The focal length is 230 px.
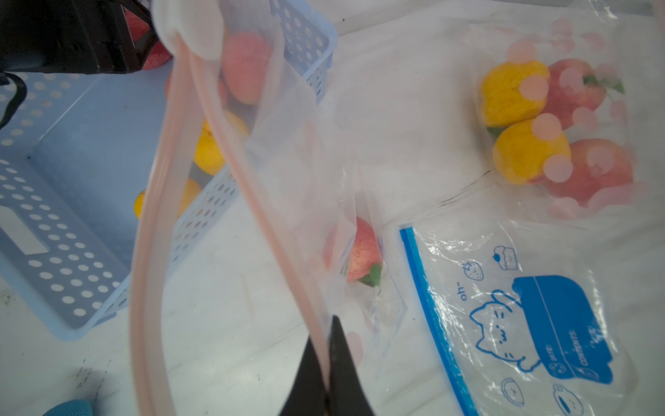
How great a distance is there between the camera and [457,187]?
11.05 inches

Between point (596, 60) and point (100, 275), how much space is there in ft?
1.843

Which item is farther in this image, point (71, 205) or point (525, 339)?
point (71, 205)

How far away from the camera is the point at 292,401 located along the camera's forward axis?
0.059 metres

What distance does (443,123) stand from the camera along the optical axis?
0.954 feet

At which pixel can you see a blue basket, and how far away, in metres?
(71, 201), 0.277 metres

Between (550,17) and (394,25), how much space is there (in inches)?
8.34

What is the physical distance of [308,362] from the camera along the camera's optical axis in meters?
0.070

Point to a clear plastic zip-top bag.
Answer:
[274,151]

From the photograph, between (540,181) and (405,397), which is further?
(405,397)

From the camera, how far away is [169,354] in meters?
0.260

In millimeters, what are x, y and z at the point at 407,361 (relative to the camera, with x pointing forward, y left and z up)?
(258, -92, -168)

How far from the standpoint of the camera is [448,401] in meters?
0.253

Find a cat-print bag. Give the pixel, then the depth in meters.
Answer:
(539, 305), 0.226 meters

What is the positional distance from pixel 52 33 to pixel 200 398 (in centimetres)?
32.7

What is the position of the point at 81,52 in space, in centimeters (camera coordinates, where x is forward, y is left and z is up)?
(16.9, 17.7, 9.9)

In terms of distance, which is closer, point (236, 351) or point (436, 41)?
point (236, 351)

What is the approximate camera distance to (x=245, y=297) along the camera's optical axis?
26.6cm

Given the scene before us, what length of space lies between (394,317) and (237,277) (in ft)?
0.606

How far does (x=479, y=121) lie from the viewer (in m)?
0.289

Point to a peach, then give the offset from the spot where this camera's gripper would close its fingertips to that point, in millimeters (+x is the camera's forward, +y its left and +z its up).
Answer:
[362,252], offset (174, -43, -6)
